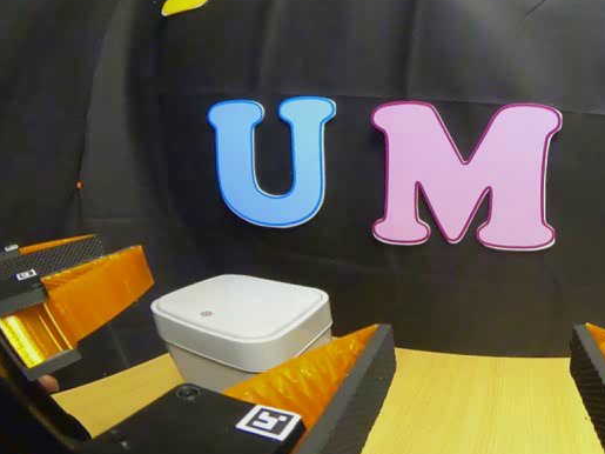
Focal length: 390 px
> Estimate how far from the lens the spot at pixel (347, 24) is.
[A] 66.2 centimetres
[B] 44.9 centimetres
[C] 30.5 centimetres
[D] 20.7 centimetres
[A]
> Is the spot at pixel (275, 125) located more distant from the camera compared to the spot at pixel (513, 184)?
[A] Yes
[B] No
[A]
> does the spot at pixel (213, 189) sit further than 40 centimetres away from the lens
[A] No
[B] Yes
[B]
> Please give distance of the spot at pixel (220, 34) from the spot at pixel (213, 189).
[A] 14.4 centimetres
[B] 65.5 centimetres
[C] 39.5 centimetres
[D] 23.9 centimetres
[C]
